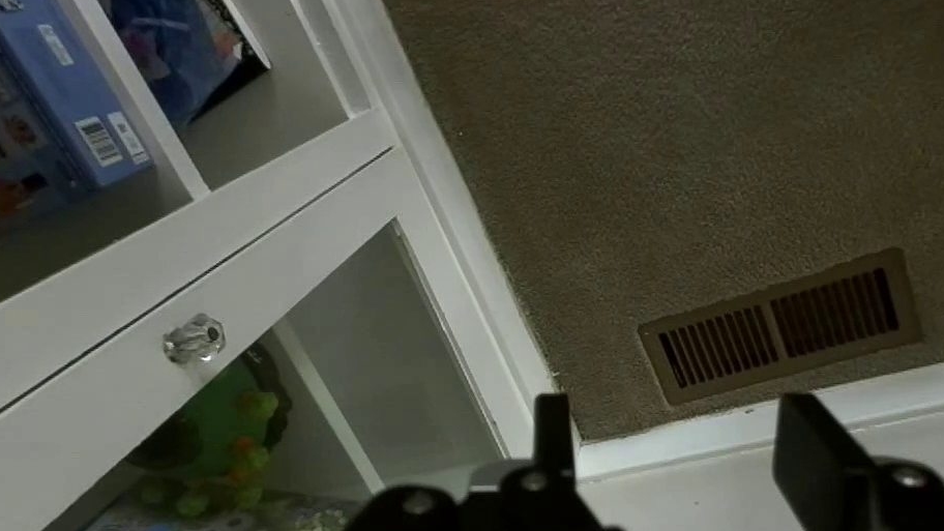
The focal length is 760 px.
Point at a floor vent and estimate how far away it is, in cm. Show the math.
Location: (836, 315)
Edges: (651, 362), (910, 293)
Apparent size = √((910 - 651)² + (362 - 293)²) = 268 px
Physical size ≈ 32.9 cm
Distance = focal length · physical size / apparent size = 760 · 32.9 / 268 = 93.3 cm
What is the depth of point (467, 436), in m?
0.977
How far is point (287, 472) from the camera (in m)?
0.699
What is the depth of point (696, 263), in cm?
95.5
